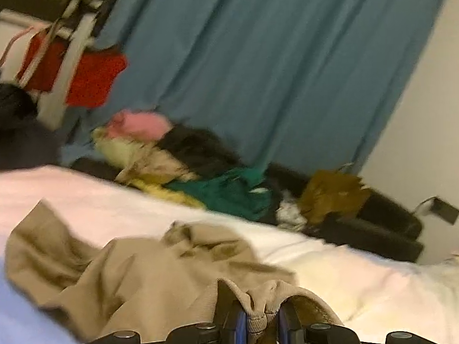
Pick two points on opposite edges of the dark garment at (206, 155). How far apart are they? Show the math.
True size ≈ 28.5 cm
Endpoints: (171, 129), (228, 171)
Size in the image = √((228 − 171)² + (171 − 129)²) = 71 px
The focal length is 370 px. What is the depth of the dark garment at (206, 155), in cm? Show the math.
Distance = focal length × true size / size in the image = 370 × 28.5 / 71 = 148.5 cm
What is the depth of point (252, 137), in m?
1.80
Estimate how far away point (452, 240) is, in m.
1.68
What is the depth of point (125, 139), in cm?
127.4
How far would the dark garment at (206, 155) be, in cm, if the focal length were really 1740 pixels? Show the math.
Distance = focal length × true size / size in the image = 1740 × 28.5 / 71 = 698.5 cm
